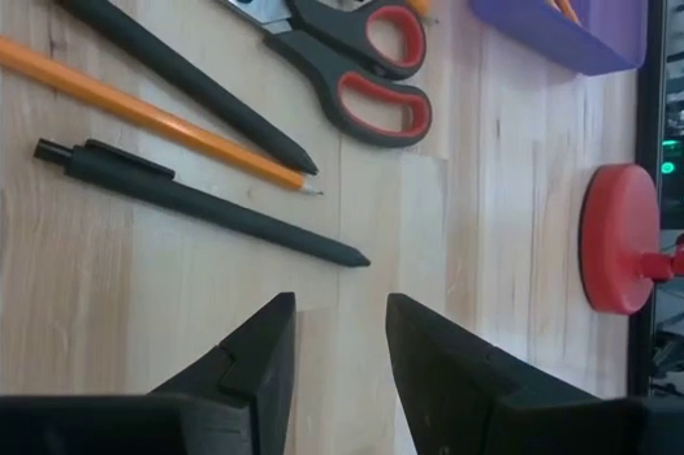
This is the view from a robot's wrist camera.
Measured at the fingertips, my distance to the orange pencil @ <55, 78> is 110 millimeters.
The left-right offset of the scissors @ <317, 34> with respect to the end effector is 5 millimeters left.
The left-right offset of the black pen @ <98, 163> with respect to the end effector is 75 millimeters left.
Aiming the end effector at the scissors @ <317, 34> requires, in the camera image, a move up.
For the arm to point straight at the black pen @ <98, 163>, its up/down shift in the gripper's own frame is 31 millimeters up.
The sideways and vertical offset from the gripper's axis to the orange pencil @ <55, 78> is 86 millimeters left and 56 millimeters up.
